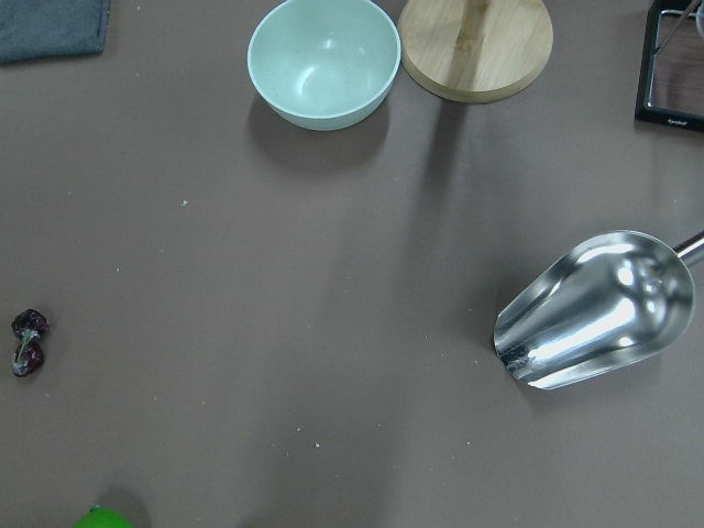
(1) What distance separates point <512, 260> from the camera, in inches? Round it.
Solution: 17 in.
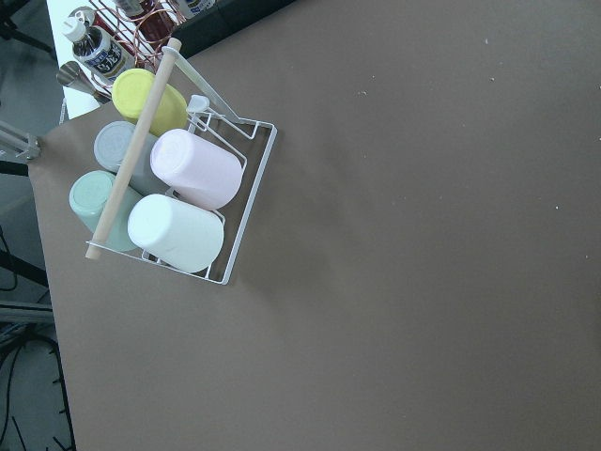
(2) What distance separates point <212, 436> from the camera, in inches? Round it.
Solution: 21 in.
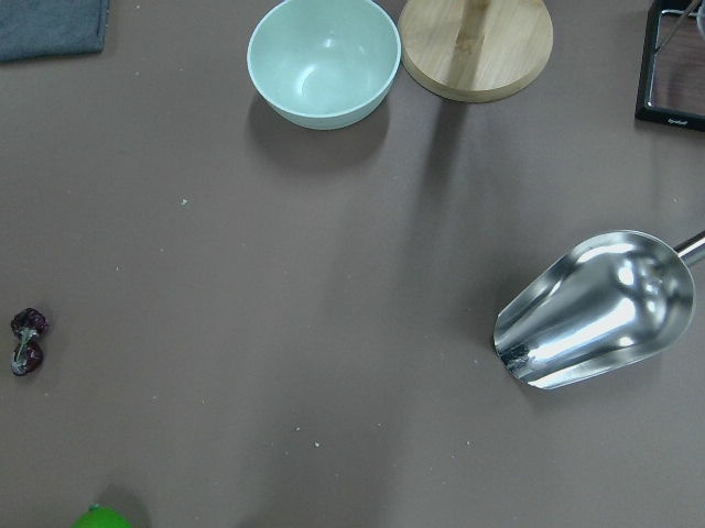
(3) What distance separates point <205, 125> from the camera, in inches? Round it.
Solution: 20 in.
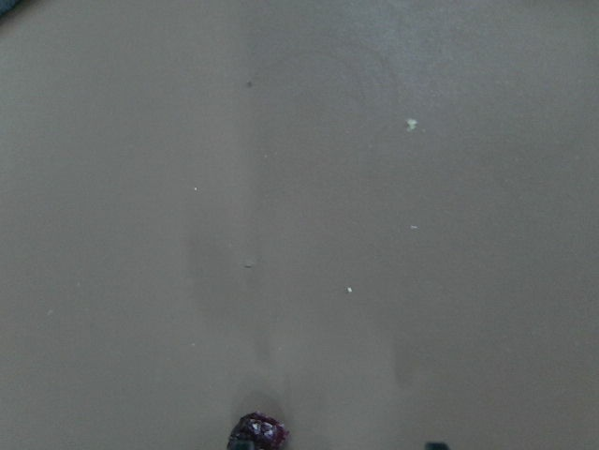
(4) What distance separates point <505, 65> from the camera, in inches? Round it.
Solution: 8 in.
